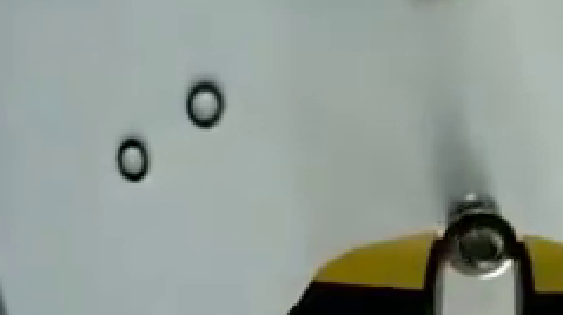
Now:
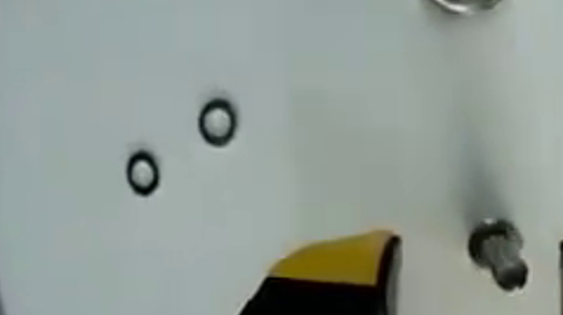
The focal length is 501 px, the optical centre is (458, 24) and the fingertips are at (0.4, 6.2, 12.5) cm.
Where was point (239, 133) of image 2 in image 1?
[226, 115]
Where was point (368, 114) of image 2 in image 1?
[351, 90]
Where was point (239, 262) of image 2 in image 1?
[230, 248]
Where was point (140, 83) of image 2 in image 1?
[127, 71]
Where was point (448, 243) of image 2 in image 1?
[431, 223]
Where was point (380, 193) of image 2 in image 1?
[364, 174]
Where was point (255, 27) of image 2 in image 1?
[239, 7]
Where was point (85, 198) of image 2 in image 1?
[78, 190]
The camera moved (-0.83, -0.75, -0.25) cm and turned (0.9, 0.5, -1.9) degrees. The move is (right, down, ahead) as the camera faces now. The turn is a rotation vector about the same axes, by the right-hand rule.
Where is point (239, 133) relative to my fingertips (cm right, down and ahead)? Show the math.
In image 1: (226, 115)
Lens distortion: too large to triangulate
Depth by eye ≈ 18.3 cm
Right of the camera ≈ -8.7 cm
Down from the camera ≈ 4.4 cm
From the fingertips = (right, down, depth) - fingertips = (-8.7, 4.4, 18.3) - (0.4, 6.2, 12.5) = (-9.1, -1.8, 5.8) cm
Between the fingers? no
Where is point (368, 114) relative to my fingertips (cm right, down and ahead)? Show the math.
In image 1: (351, 90)
Lens distortion: small
With the camera's turn undone = (351, 90) rotated by (-0.9, -0.5, 1.9) degrees = (344, 94)
Disparity in x = 344 - 368 = -24 px
Pixels from centre = 344 - 458 = -114 px
Depth = (focal length × move right - pixels from centre × move ahead) / disparity = (501 × (-0.83) - (-114) × (-0.25)) / (-24) = (-415.83 - 28.5) / (-24) = -444.33 / (-24) = 18.5 cm
Right of the camera = (x - centre x) × depth / focal length = (368 - 458) × 18.5 / 501 = -3.3 cm
Down from the camera = (y - centre y) × depth / focal length = (114 - 24) × 18.5 / 501 = 3.3 cm
From the fingertips = (right, down, depth) - fingertips = (-3.3, 3.3, 18.5) - (0.4, 6.2, 12.5) = (-3.7, -2.9, 6.0) cm
Between the fingers? no
